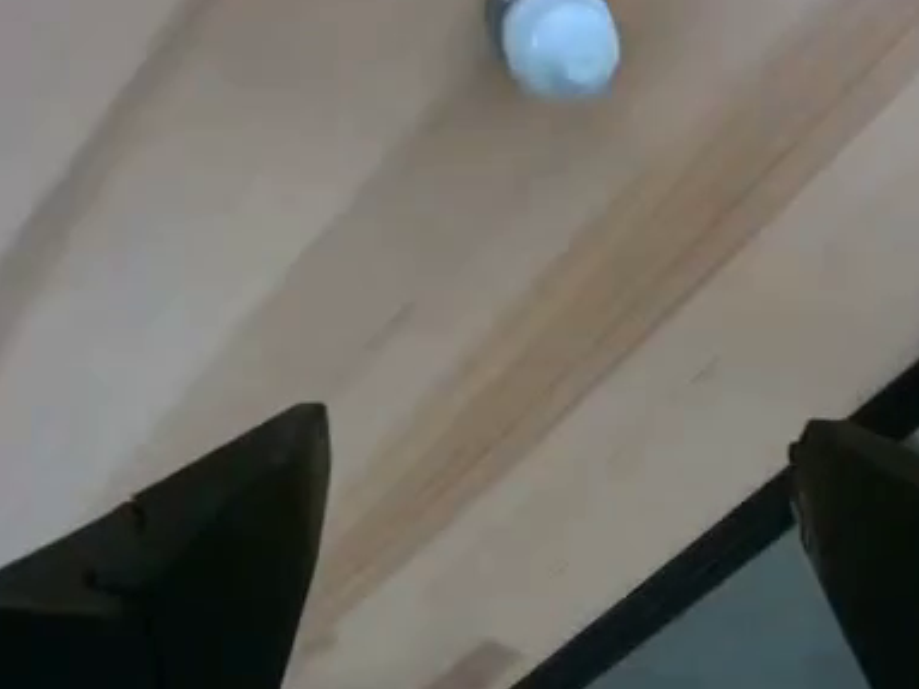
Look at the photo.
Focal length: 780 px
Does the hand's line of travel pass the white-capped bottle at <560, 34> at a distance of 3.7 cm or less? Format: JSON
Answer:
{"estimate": false}
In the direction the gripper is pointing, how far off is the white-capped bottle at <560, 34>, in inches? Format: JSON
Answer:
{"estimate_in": 1.0}
